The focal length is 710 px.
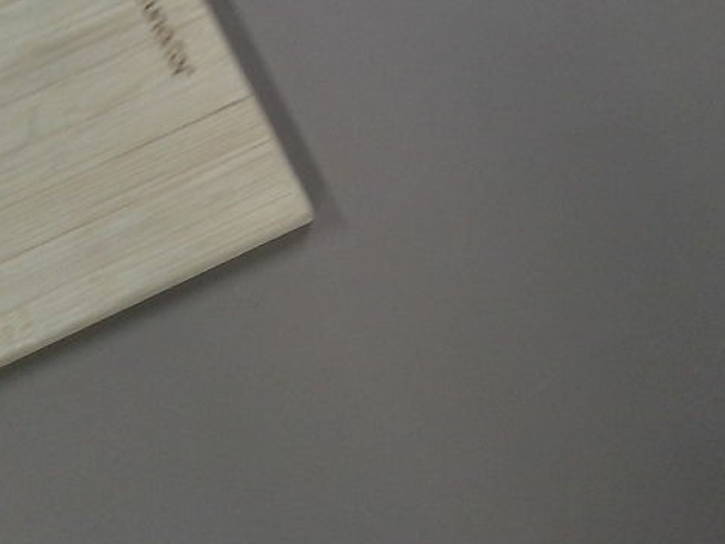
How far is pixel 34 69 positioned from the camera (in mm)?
330

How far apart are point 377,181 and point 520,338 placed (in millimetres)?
103

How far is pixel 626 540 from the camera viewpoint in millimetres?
343

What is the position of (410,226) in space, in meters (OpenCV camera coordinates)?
(0.023, -0.022, 0.345)

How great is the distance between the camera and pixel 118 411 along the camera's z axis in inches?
13.41

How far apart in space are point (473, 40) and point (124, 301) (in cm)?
21.0

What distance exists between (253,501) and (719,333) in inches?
9.42

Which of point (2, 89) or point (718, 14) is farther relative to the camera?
point (718, 14)

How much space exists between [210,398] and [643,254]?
0.221m

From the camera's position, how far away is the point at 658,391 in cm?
34.5

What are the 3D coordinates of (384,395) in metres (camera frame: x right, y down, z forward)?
(0.011, 0.059, 0.343)

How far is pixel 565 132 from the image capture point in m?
0.349

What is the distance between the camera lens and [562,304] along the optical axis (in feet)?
1.134

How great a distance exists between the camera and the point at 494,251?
0.346 metres

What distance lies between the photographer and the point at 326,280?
34.4cm

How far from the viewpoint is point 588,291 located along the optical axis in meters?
0.346

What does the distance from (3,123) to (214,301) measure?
0.128 metres

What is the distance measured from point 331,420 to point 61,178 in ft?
0.556

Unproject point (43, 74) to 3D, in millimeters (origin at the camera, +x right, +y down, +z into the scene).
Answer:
(-149, -93, 330)
